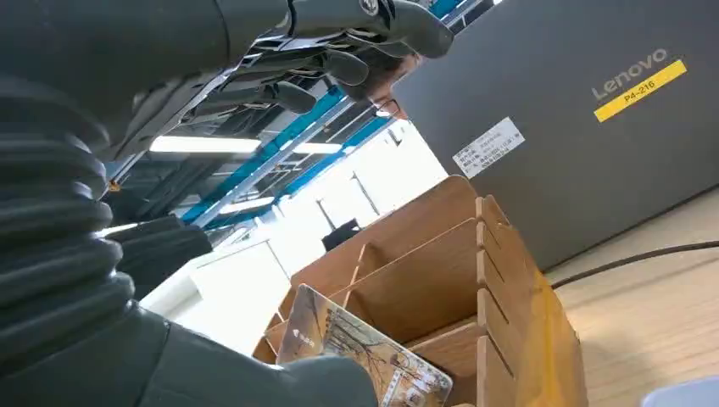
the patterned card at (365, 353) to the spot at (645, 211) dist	0.306m
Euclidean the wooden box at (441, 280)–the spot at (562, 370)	0.077m
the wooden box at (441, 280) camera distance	0.223m
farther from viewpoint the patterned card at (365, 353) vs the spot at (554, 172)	the spot at (554, 172)
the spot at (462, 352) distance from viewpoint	0.149m
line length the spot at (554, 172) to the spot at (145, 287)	0.685m
